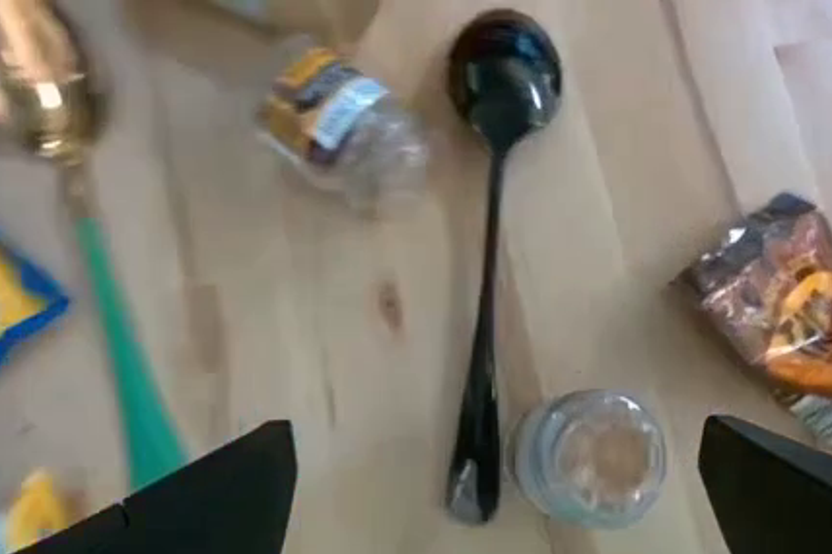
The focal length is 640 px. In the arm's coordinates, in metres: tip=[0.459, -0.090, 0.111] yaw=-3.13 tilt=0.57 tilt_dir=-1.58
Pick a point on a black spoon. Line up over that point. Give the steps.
Black spoon: pixel (502, 59)
Spot straight below the gripper: (477, 467)
Offset right in the picture: about 0.009 m
Offset up in the picture: about 0.152 m
Picture right, in the arm's axes = (cos(yaw), sin(yaw)) = (cos(-3.13), sin(-3.13)) = (-1.000, -0.012)
Picture up, in the arm's axes = (-sin(yaw), cos(yaw)) = (0.012, -1.000)
Move = offset right * picture right + offset up * picture up = 0.009 * (-1.000, -0.012) + 0.152 * (0.012, -1.000) = (-0.007, -0.152) m
New position = tip + move = (0.459, -0.090) + (-0.007, -0.152) = (0.452, -0.242) m
Distance to move = sqrt((-0.007)^2 + (-0.152)^2) = 0.152 m
Lined up to begin with (within 0.02 m)? 0.152 >= 0.02, so no
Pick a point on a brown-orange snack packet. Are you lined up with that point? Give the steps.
Brown-orange snack packet: pixel (803, 323)
Spot straight below the gripper: (477, 467)
Offset right in the picture: about 0.119 m
Offset up in the picture: about 0.052 m
Picture right, in the arm's axes = (cos(yaw), sin(yaw)) = (cos(-3.13), sin(-3.13)) = (-1.000, -0.012)
Picture up, in the arm's axes = (-sin(yaw), cos(yaw)) = (0.012, -1.000)
Move = offset right * picture right + offset up * picture up = 0.119 * (-1.000, -0.012) + 0.052 * (0.012, -1.000) = (-0.118, -0.053) m
New position = tip + move = (0.459, -0.090) + (-0.118, -0.053) = (0.341, -0.143) m
Distance to move = sqrt((-0.118)^2 + (-0.053)^2) = 0.129 m
Lined up (within 0.02 m)? 0.129 >= 0.02, so no
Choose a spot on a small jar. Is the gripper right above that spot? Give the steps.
Small jar: pixel (584, 455)
Spot straight below the gripper: (477, 467)
Offset right in the picture: about 0.026 m
Offset up in the picture: about 0.002 m
Picture right, in the arm's axes = (cos(yaw), sin(yaw)) = (cos(-3.13), sin(-3.13)) = (-1.000, -0.012)
Picture up, in the arm's axes = (-sin(yaw), cos(yaw)) = (0.012, -1.000)
Move = offset right * picture right + offset up * picture up = 0.026 * (-1.000, -0.012) + 0.002 * (0.012, -1.000) = (-0.026, -0.002) m
New position = tip + move = (0.459, -0.090) + (-0.026, -0.002) = (0.433, -0.092) m
Distance to move = sqrt((-0.026)^2 + (-0.002)^2) = 0.026 m
Lined up (within 0.02 m)? 0.026 >= 0.02, so no
